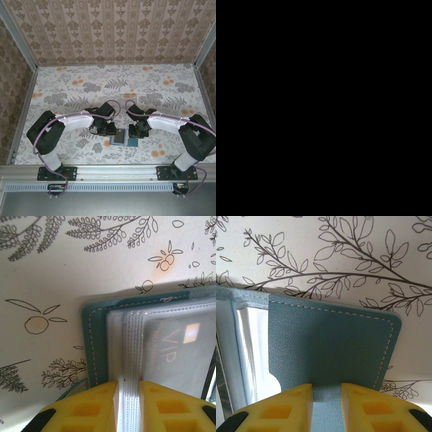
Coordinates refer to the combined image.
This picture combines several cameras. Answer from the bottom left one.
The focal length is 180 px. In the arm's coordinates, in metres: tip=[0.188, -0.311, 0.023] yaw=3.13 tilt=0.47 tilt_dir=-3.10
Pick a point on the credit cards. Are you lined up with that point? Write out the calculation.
Credit cards: pixel (178, 351)
Spot straight below the gripper: (128, 387)
Offset right in the picture ≈ 0.031 m
Offset up in the picture ≈ 0.014 m
Picture right, in the arm's axes = (cos(yaw), sin(yaw)) = (cos(3.13), sin(3.13)) = (-1.000, 0.012)
Picture up, in the arm's axes = (-sin(yaw), cos(yaw)) = (-0.012, -1.000)
Move = offset right · picture right + offset up · picture up = 0.031 · (-1.000, 0.012) + 0.014 · (-0.012, -1.000) = (-0.031, -0.014) m
New position = tip + move = (0.188, -0.311) + (-0.031, -0.014) = (0.157, -0.325) m
Length of the move = √((-0.031)² + (-0.014)²) = 0.034 m
Lined up (within 0.02 m)? 0.034 ≥ 0.02, so no
